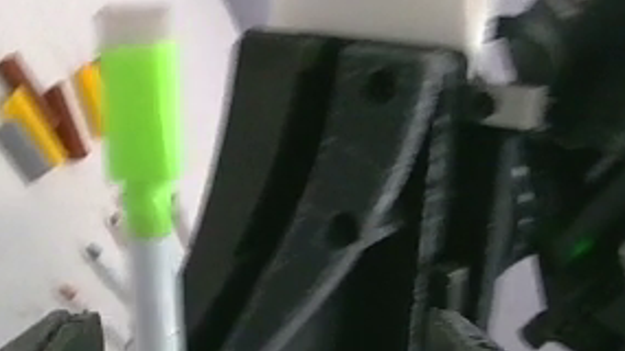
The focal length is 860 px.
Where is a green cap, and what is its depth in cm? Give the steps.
Position in the image: (139, 55)
Opposite edges: (136, 9), (146, 237)
Span in the image = √((146 − 136)² + (237 − 9)²) = 228 px
Physical span ≈ 4.0 cm
Distance from the camera = focal length × physical span / span in the image = 860 × 4.0 / 228 = 15.1 cm
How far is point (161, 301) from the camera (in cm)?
16.1
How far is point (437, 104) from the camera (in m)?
0.190
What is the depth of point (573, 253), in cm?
27.3
